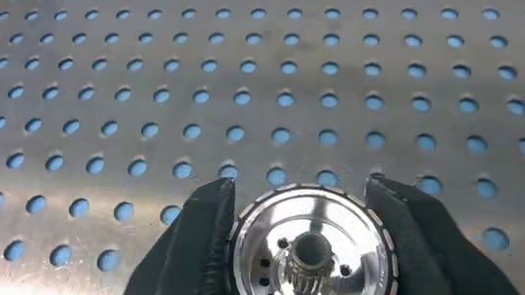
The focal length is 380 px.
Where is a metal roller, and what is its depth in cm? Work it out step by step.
Location: (310, 276)
Edges: (230, 274), (399, 274)
Size in the image = 399 − 230 = 169 px
Real size ≈ 3.6 cm
Depth = focal length × real size / size in the image = 380 × 3.6 / 169 = 8.1 cm
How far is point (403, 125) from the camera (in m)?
0.14
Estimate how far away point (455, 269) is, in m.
0.06
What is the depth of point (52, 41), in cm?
18.2
